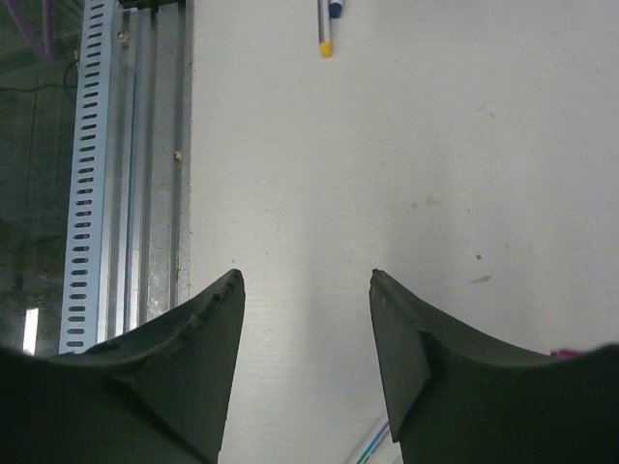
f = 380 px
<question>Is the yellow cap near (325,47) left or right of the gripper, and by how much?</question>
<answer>Laterally, the yellow cap near (325,47) lies away from the gripper tips by 1.3 centimeters to the right.</answer>
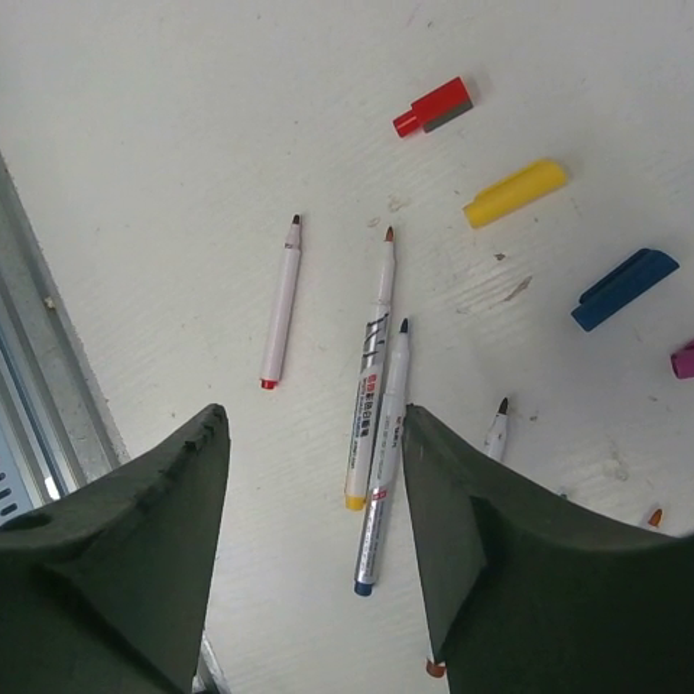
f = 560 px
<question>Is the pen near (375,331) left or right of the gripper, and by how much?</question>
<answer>Laterally, the pen near (375,331) lies away from the gripper tips by 2.6 centimeters to the right.</answer>
